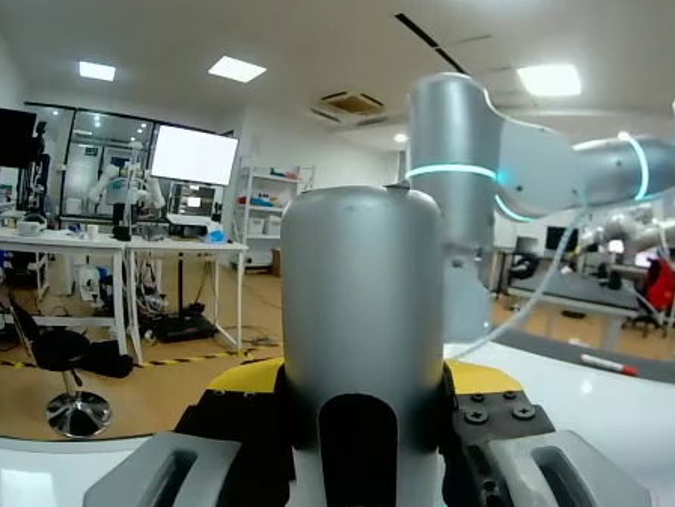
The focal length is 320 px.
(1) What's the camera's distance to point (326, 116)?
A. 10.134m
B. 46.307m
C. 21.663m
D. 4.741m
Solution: D
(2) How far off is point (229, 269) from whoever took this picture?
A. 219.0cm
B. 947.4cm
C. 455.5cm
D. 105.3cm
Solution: C
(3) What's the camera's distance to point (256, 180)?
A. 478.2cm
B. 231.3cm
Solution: A
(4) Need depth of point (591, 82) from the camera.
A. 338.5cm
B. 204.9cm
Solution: B
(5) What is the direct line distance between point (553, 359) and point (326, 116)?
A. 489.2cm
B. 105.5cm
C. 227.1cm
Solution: A
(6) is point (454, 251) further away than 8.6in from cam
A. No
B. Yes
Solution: B
